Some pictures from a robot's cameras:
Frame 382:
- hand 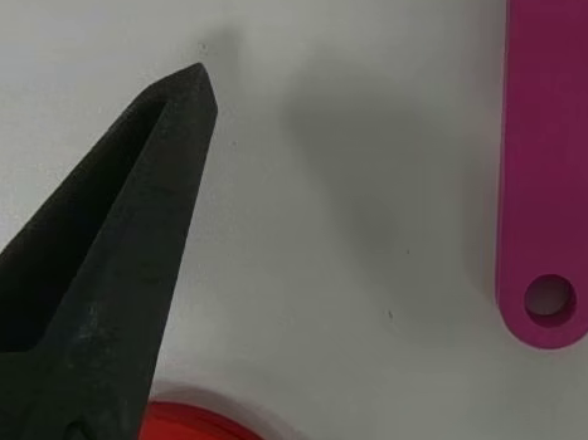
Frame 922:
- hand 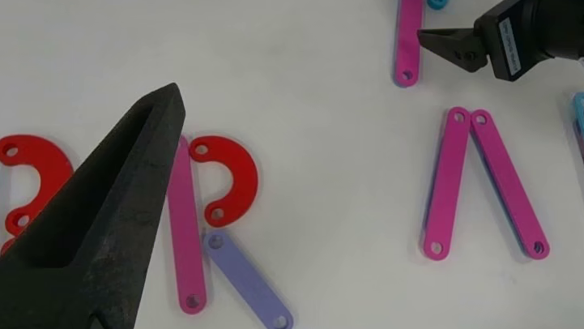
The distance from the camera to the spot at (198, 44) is 17.3 inches.
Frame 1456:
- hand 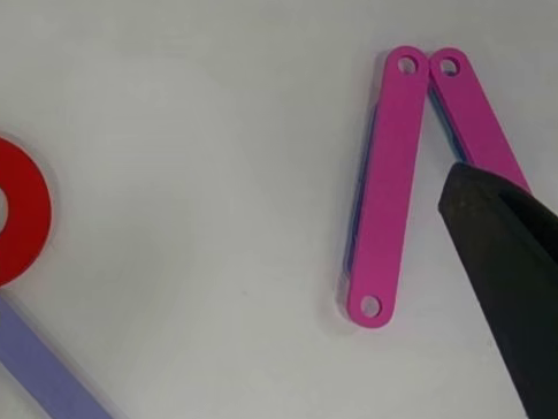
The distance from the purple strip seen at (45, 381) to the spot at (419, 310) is 6.6 inches.
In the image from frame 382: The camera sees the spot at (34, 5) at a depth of 6.3 inches.
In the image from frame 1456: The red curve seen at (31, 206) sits 12.2 inches from the camera.
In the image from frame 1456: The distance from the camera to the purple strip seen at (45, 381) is 11.5 inches.
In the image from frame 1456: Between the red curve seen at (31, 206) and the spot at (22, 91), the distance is 2.2 inches.
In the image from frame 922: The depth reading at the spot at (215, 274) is 15.0 inches.
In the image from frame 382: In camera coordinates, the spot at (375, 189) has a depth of 5.9 inches.
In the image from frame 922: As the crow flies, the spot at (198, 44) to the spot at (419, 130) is 7.9 inches.
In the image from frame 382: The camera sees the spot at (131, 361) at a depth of 3.8 inches.
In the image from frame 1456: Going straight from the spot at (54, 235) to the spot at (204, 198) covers 2.7 inches.
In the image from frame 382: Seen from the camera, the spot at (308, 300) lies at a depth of 6.1 inches.
